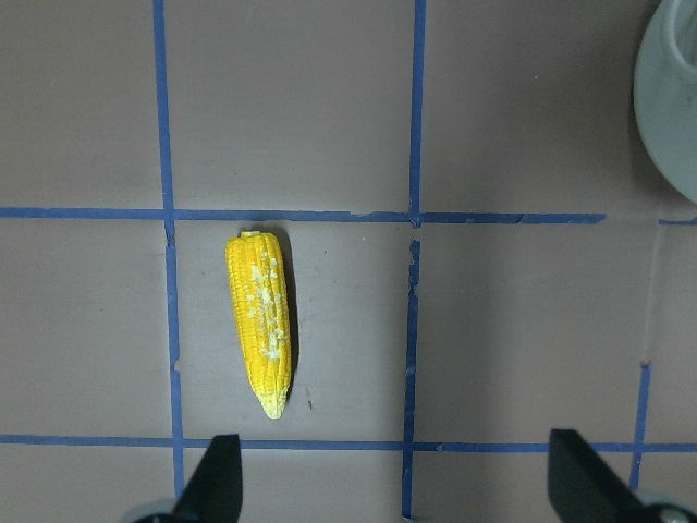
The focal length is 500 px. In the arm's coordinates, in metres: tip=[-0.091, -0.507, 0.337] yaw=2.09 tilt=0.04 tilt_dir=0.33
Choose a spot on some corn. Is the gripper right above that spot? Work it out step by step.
Corn: pixel (253, 255)
Where the gripper would land: (367, 270)
Offset right in the image ≈ -0.105 m
Offset up in the image ≈ 0.020 m
Image right, in the arm's axes = (cos(yaw), sin(yaw)) = (cos(2.09), sin(2.09)) = (-0.496, 0.868)
Image up, in the arm's axes = (-sin(yaw), cos(yaw)) = (-0.868, -0.496)
Move = offset right × image right + offset up × image up = -0.105 × (-0.496, 0.868) + 0.020 × (-0.868, -0.496) = (0.035, -0.101) m
New position = tip + move = (-0.091, -0.507) + (0.035, -0.101) = (-0.056, -0.608) m
Length of the move = √(0.035² + (-0.101)²) = 0.107 m
Lined up (within 0.02 m)? 0.107 ≥ 0.02, so no
